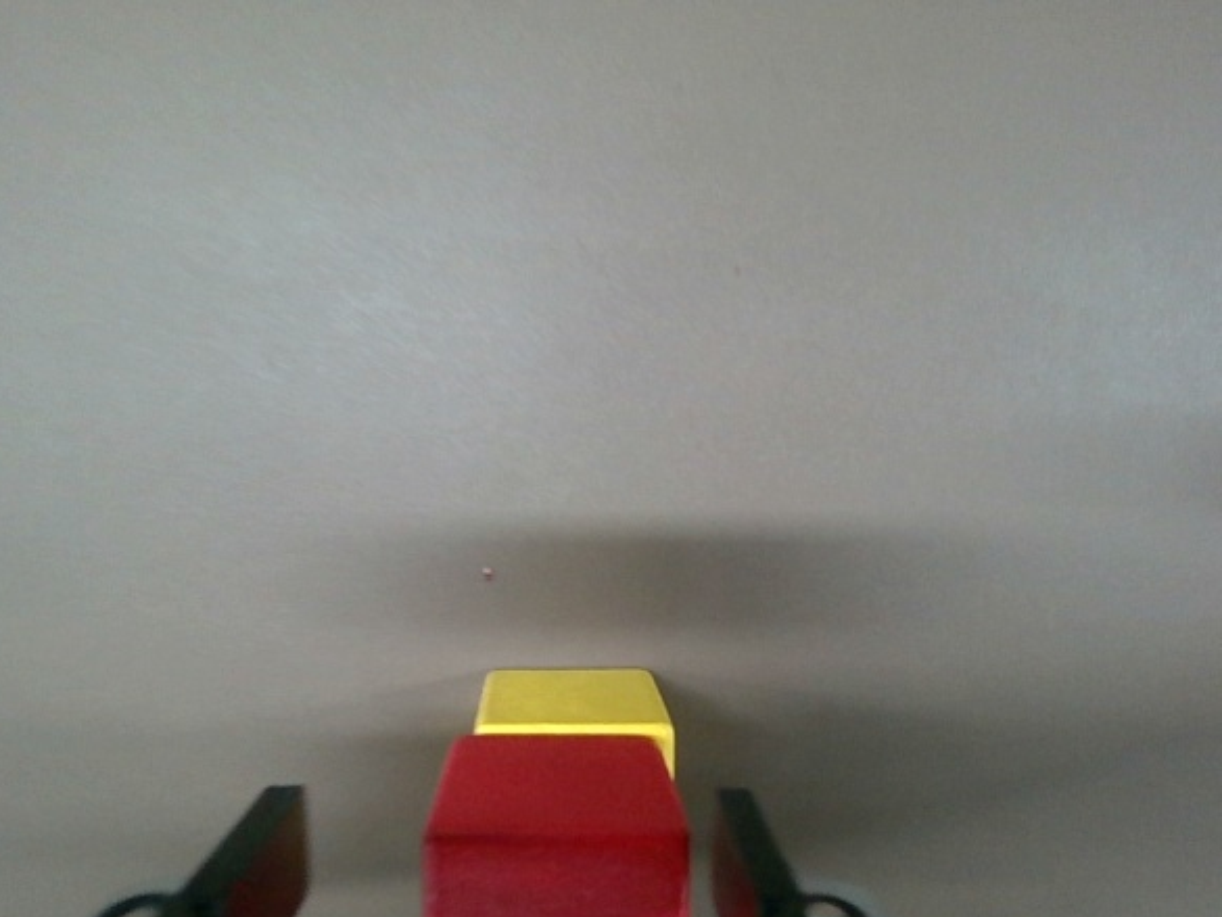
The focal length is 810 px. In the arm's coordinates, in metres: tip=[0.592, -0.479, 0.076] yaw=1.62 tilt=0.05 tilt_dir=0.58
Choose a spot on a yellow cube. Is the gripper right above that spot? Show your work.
Yellow cube: pixel (527, 700)
Going straight down, the gripper lands at: (509, 816)
Gap right in the picture ≈ 0.003 m
Gap up in the picture ≈ 0.006 m
Picture right, in the arm's axes = (cos(yaw), sin(yaw)) = (cos(1.62), sin(1.62)) = (-0.049, 0.999)
Picture up, in the arm's axes = (-sin(yaw), cos(yaw)) = (-0.999, -0.049)
Move = gap right × picture right + gap up × picture up = 0.003 × (-0.049, 0.999) + 0.006 × (-0.999, -0.049) = (-0.006, 0.003) m
New position = tip + move = (0.592, -0.479) + (-0.006, 0.003) = (0.586, -0.476) m
Length of the move = √((-0.006)² + 0.003²) = 0.007 m
Lined up (within 0.02 m)? 0.007 < 0.02, so yes
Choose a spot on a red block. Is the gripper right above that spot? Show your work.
Red block: pixel (556, 847)
Going straight down, the gripper lands at: (509, 816)
Gap right in the picture ≈ 0.009 m
Gap up in the picture ≈ 0.005 m, ignoring height (the point only appears below the landing spot because of the viewpoint)
Picture right, in the arm's axes = (cos(yaw), sin(yaw)) = (cos(1.62), sin(1.62)) = (-0.049, 0.999)
Picture up, in the arm's axes = (-sin(yaw), cos(yaw)) = (-0.999, -0.049)
Move = gap right × picture right + gap up × picture up = 0.009 × (-0.049, 0.999) + 0.005 × (-0.999, -0.049) = (-0.005, 0.009) m
New position = tip + move = (0.592, -0.479) + (-0.005, 0.009) = (0.587, -0.470) m
Length of the move = √((-0.005)² + 0.009²) = 0.010 m
Lined up (within 0.02 m)? 0.010 < 0.02, so yes
